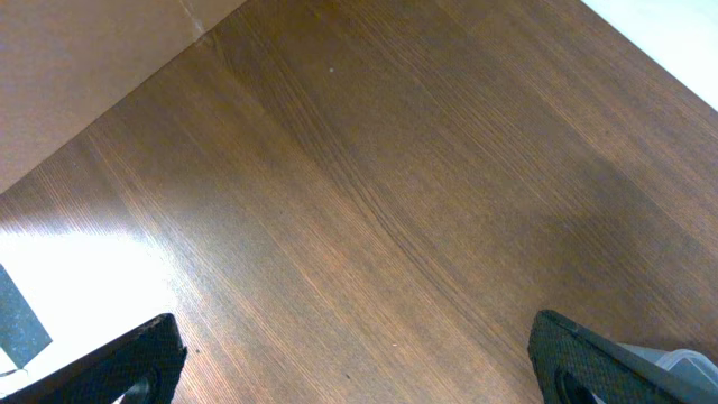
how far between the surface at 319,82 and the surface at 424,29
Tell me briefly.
Roughly 16.3 cm in a straight line.

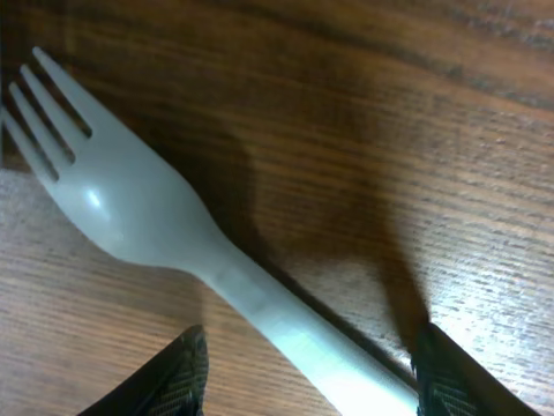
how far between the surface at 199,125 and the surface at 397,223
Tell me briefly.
Roughly 5.0 cm in a straight line.

